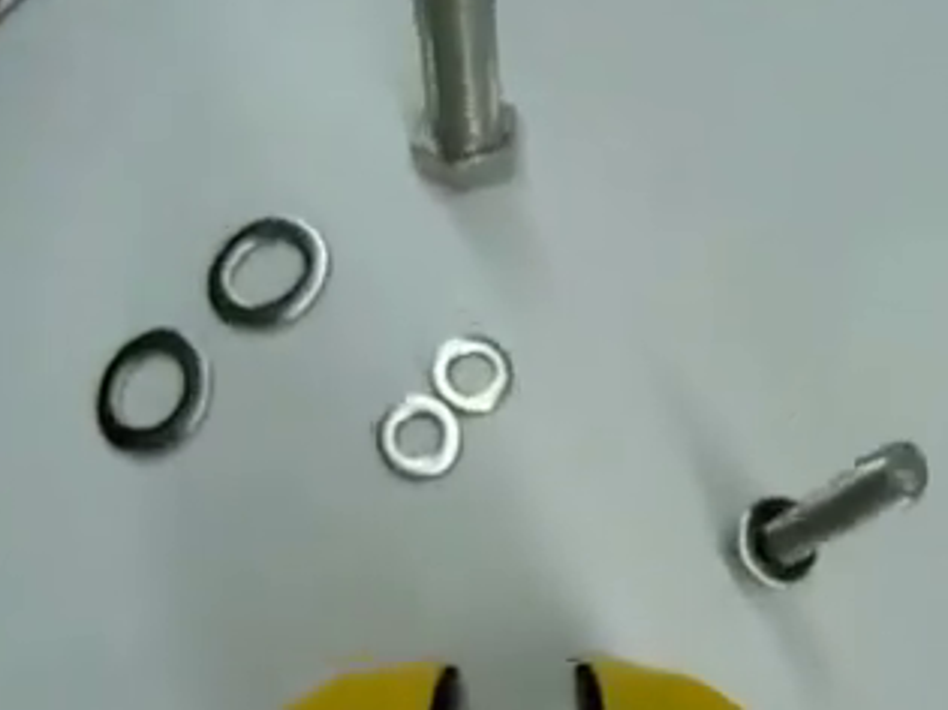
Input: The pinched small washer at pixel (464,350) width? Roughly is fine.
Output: 2 cm
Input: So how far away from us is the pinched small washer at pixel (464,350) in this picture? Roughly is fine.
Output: 16 cm
